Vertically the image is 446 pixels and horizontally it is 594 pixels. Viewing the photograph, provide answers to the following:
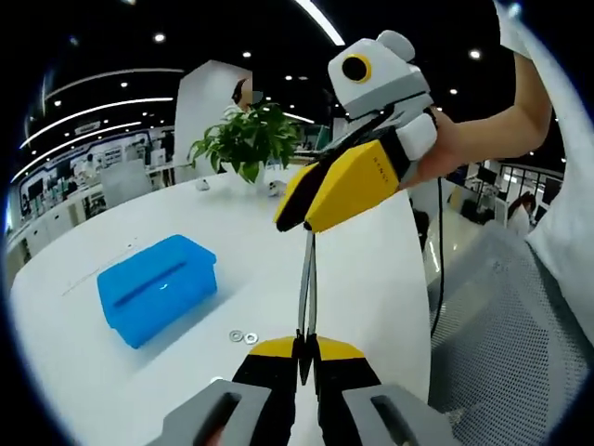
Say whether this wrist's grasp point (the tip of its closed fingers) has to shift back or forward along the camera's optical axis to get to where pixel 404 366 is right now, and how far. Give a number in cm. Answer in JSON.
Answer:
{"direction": "forward", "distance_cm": 4.6}

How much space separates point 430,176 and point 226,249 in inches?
13.48

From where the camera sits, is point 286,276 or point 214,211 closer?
point 286,276

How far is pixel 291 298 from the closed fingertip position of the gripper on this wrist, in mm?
140

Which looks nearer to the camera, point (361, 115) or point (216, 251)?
point (361, 115)

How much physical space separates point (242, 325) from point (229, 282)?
0.280 ft

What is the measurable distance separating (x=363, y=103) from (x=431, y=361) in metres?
0.291

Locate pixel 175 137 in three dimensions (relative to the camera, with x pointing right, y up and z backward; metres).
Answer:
(-2.340, 1.839, -2.507)

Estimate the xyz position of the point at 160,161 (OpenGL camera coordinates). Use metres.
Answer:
(-2.441, 1.317, -2.337)

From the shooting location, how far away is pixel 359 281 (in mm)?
295

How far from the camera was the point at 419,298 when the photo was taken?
0.259 m

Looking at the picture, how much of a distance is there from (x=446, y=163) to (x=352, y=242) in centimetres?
27.3

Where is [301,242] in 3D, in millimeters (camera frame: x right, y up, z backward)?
(-14, -2, -392)

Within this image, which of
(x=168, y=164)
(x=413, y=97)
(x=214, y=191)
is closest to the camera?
(x=413, y=97)

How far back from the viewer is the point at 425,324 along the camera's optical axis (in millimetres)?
213

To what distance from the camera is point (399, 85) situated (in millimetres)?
100

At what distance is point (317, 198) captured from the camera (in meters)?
0.085

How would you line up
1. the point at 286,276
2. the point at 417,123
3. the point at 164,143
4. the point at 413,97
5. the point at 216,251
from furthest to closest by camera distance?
the point at 164,143 > the point at 216,251 > the point at 286,276 > the point at 413,97 > the point at 417,123

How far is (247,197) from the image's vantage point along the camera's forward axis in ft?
2.157

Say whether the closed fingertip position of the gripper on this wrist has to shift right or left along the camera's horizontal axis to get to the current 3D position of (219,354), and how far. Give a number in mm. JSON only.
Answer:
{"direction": "left", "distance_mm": 96}

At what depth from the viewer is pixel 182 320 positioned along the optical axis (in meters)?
0.192

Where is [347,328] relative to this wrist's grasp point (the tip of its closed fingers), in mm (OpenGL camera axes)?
(43, -45, -97)

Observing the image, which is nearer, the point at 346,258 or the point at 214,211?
the point at 346,258

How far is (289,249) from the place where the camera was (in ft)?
1.191

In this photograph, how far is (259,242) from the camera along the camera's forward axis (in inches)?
14.85

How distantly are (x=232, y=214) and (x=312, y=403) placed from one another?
48.5 centimetres

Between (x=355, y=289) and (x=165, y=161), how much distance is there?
11.565ft
